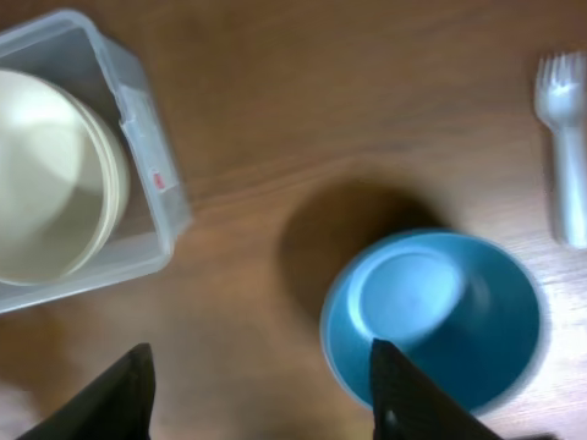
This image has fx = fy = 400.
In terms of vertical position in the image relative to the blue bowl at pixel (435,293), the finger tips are further down.
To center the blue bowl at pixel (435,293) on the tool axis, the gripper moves 17.1 cm to the right and 14.7 cm down.
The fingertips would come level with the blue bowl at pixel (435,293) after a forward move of 23.7 cm.
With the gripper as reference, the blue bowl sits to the right.
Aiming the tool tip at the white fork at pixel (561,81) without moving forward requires 24.6 cm to the right and 4.1 cm up.
